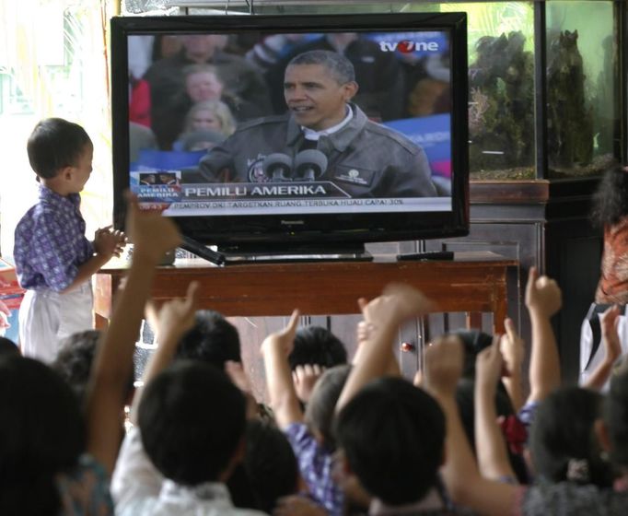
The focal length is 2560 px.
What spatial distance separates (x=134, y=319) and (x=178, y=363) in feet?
0.63

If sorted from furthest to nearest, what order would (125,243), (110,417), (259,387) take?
(259,387) > (125,243) > (110,417)

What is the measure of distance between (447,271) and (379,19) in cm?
91

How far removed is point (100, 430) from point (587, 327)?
18.1ft

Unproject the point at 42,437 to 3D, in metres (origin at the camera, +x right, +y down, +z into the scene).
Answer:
(-0.32, 0.21, 3.03)

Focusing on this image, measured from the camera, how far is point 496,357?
4.29 meters

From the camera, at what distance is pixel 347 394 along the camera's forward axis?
4160mm

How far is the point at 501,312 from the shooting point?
822cm

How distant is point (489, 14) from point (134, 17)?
6.16 feet

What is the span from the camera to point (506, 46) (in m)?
9.84

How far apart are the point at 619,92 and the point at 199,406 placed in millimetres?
7066

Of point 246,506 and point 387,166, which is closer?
point 246,506

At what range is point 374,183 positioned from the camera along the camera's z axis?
28.2ft

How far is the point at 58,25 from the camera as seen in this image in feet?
37.7

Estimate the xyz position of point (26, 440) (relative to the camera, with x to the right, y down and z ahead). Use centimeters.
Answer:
(-34, 21, 301)

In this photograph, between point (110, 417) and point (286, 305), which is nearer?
point (110, 417)

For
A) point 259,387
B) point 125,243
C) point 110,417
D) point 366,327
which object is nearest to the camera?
point 110,417

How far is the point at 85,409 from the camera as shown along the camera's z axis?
375cm

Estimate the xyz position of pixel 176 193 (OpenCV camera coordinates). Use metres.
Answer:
(-0.46, -0.22, 8.58)

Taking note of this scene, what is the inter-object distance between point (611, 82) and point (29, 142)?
314 cm

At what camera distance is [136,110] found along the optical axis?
28.1 ft

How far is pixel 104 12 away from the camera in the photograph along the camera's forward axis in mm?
11281

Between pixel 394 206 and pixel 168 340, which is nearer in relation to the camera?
pixel 168 340
